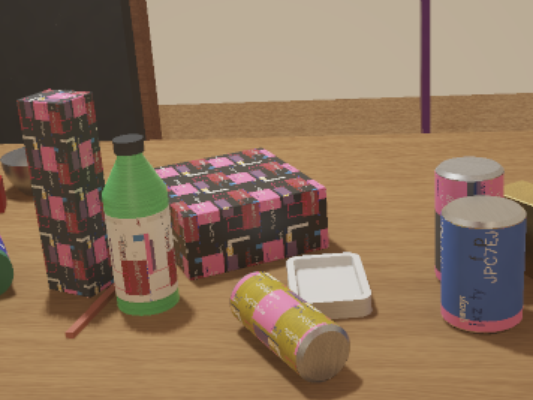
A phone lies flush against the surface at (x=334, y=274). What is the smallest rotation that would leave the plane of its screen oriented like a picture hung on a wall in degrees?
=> 90
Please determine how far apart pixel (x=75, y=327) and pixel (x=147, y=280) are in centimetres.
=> 8
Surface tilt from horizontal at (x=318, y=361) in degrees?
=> 90
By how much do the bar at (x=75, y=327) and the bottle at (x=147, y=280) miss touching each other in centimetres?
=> 1
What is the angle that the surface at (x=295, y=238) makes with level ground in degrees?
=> 90
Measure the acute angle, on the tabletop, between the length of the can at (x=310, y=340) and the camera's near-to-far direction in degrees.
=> 27
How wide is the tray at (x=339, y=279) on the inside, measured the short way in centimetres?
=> 6
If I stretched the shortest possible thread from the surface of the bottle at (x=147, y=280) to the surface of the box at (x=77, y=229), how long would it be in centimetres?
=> 3
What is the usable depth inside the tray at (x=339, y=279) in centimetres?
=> 1
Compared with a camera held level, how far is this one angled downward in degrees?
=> 20
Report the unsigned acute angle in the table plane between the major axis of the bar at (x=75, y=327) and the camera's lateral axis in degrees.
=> 74
